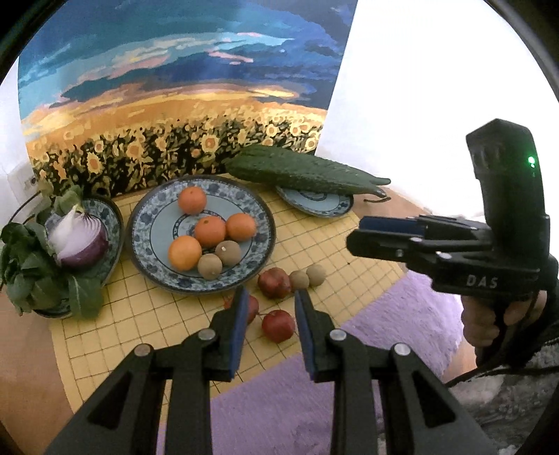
range to the surface at 279,274 ... 20.7 cm
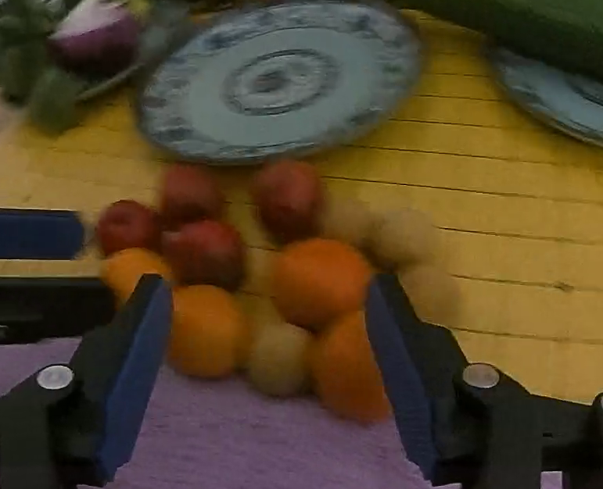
range to the surface at 404,387 ... 9.1 cm
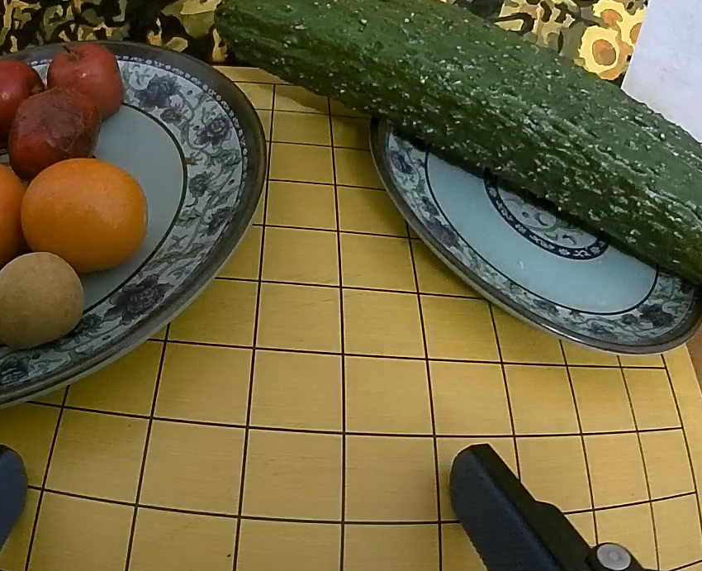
range to the surface at 533,126 ... 14.2 cm
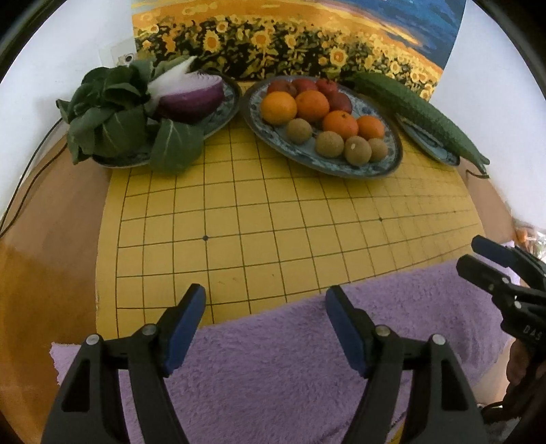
range to the surface at 346,403 ... 9.4 cm
